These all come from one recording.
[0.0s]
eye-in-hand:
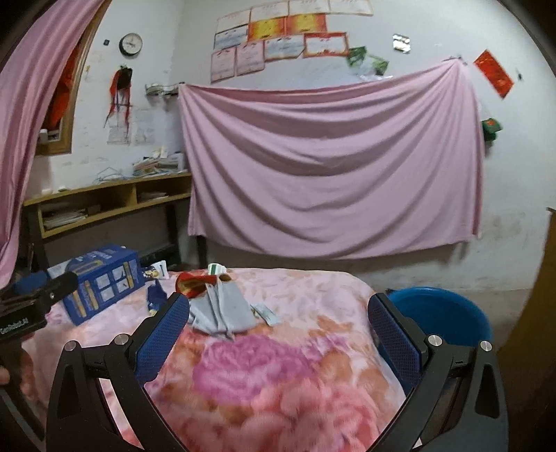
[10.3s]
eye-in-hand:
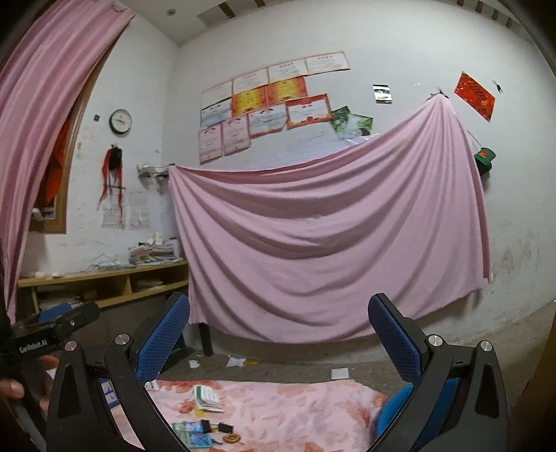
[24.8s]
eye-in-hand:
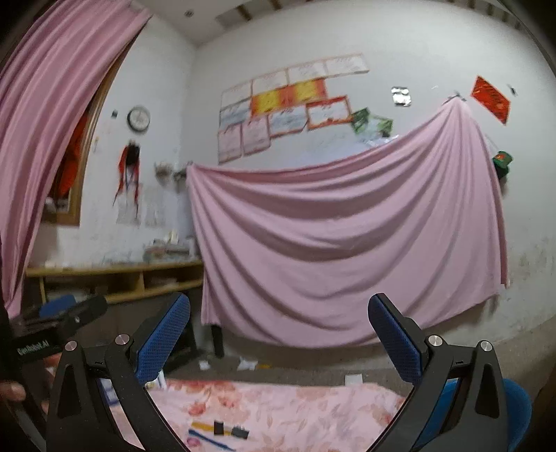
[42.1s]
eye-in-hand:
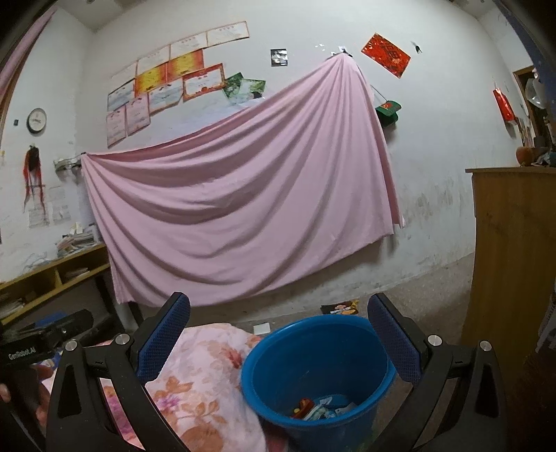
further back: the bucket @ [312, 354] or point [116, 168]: point [116, 168]
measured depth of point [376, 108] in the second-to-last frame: 39.0 inches
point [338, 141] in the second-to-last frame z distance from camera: 42.6 inches
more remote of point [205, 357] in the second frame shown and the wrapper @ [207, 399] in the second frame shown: point [205, 357] in the second frame shown
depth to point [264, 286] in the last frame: 43.5 inches
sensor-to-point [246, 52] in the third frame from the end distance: 50.6 inches
